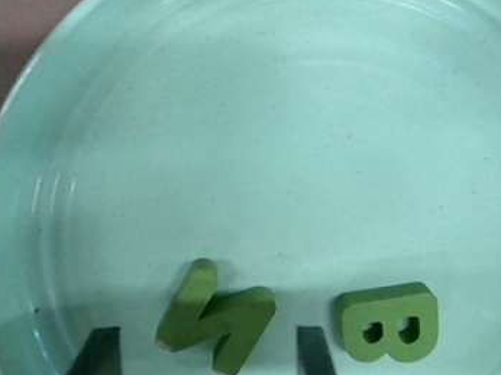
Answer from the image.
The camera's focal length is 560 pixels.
Prompt: Lateral offset direction of the small green letter @ (x=390, y=320) relative to the TCP: left or right?
Response: Right.

Prompt: to point at the pale green plate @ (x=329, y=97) how must the gripper move in left right and up down
No need to be exact.
Response: 4 centimetres to the right and 7 centimetres up.

